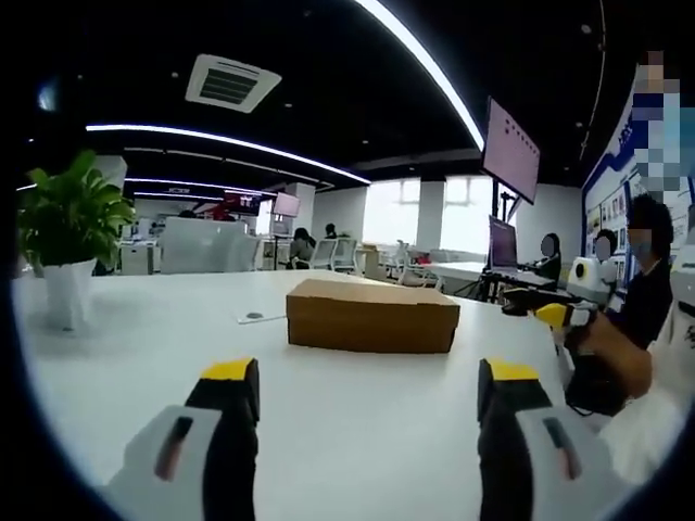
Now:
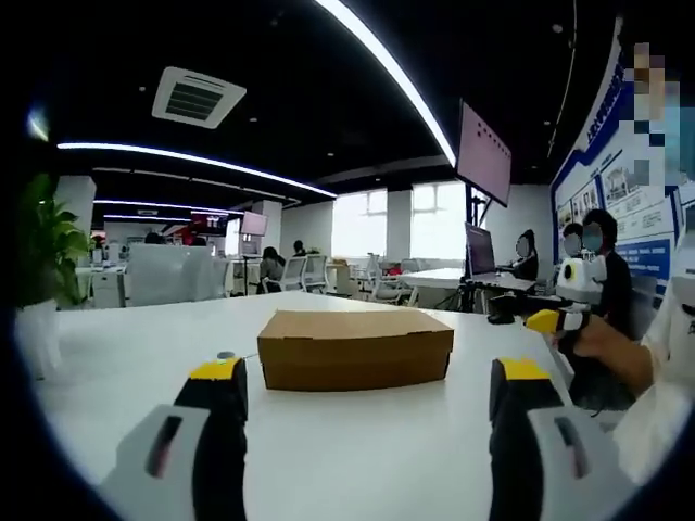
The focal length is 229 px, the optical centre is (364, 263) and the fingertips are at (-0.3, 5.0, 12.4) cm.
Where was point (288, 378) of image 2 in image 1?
[309, 335]
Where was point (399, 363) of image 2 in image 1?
[408, 330]
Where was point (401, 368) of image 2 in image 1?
[409, 337]
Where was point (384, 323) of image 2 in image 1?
[399, 295]
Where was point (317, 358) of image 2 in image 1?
[336, 318]
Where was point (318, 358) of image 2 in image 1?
[337, 318]
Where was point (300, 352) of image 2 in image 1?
[322, 310]
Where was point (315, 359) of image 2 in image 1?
[334, 319]
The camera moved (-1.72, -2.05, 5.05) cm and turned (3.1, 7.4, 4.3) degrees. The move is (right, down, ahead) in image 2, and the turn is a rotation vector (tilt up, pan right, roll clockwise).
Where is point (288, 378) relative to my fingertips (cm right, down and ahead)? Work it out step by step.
Same point in image 1: (309, 335)
Lens distortion: too large to triangulate
Depth ≈ 29.6 cm
Right of the camera ≈ -11.3 cm
Down from the camera ≈ 17.1 cm
Offset = (right, down, depth) − fingertips = (-11.3, 17.1, 29.6) − (-0.3, 5.0, 12.4) = (-11.0, 12.1, 17.2) cm
Between the fingers? no
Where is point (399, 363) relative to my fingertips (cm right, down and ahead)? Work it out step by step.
Same point in image 1: (408, 330)
Lens distortion: too large to triangulate
Depth ≈ 32.1 cm
Right of the camera ≈ 5.3 cm
Down from the camera ≈ 15.1 cm
Offset = (right, down, depth) − fingertips = (5.3, 15.1, 32.1) − (-0.3, 5.0, 12.4) = (5.6, 10.1, 19.7) cm
Between the fingers? no
